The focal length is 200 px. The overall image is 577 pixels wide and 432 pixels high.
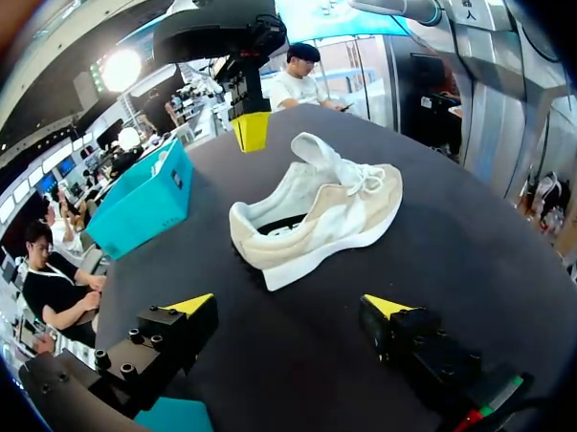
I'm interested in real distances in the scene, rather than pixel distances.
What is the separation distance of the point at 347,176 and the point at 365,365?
0.726ft

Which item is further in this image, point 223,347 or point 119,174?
point 119,174

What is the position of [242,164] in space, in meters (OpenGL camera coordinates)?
(-0.140, 0.156, -0.593)

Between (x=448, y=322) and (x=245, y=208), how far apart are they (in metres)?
0.296

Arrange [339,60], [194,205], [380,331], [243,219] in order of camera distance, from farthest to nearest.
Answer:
[339,60]
[194,205]
[243,219]
[380,331]

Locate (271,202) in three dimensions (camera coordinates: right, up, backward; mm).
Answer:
(-24, 19, -281)

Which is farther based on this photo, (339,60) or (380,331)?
(339,60)

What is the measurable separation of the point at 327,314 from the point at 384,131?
0.558m

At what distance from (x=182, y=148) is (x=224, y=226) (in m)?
0.455

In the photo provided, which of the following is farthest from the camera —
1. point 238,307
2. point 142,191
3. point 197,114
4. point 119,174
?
point 197,114

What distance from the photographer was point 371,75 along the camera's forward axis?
188.3 centimetres

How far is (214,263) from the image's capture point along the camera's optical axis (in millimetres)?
335

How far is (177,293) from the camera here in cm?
30.2

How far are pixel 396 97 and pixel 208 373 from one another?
2.126 m

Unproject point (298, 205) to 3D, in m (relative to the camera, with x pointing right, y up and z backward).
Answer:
(0.014, 0.015, -0.296)

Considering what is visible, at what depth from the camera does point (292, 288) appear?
266 mm

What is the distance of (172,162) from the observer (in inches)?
19.90

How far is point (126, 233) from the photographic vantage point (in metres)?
0.409

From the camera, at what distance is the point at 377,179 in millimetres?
251

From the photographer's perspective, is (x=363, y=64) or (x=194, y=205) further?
(x=363, y=64)

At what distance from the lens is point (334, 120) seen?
2.260 feet

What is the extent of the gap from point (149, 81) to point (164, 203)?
654.1 centimetres

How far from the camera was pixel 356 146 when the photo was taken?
50.4cm
